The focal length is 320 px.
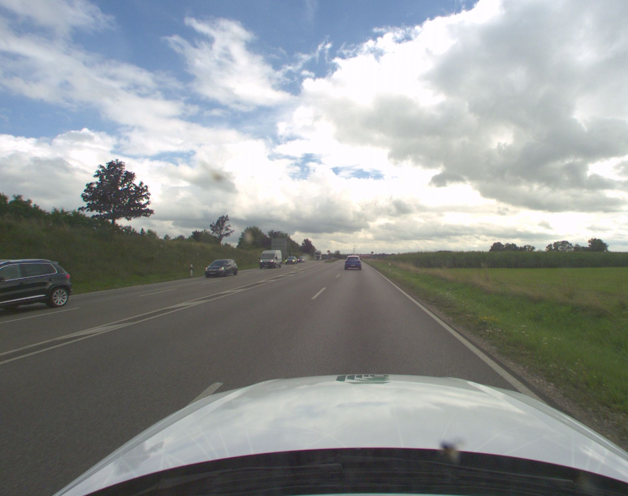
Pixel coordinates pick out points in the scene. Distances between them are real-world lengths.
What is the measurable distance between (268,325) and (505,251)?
50.0 m

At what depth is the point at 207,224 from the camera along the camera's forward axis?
5065 cm

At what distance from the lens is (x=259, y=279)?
2292 centimetres

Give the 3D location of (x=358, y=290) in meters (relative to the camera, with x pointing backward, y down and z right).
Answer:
(-14.22, 1.89, 2.10)

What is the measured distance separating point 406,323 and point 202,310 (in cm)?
611

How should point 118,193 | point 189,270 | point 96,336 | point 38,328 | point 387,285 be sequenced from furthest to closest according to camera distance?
point 189,270 → point 118,193 → point 387,285 → point 38,328 → point 96,336

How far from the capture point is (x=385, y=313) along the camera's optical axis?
27.5 ft

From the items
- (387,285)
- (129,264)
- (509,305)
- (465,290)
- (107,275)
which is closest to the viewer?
(509,305)

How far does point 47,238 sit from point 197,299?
17586mm

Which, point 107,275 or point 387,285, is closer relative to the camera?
point 387,285

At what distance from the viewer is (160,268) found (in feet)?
102

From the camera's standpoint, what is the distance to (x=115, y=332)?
7.63 meters

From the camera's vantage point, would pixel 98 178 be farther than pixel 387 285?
Yes

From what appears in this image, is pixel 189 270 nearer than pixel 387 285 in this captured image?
No

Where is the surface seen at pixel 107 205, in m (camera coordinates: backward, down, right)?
(-28.86, -3.39, -16.42)

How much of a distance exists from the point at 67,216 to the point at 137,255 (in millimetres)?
8772

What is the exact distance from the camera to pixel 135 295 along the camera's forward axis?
15.7m

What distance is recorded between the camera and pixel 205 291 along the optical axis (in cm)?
1567

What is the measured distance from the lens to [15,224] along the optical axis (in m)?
24.1

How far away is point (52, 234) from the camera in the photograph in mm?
26009

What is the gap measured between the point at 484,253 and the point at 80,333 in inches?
1889

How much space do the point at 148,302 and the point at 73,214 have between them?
27.4 metres

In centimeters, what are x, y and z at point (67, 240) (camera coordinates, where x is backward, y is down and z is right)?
(-2624, -48, -1757)
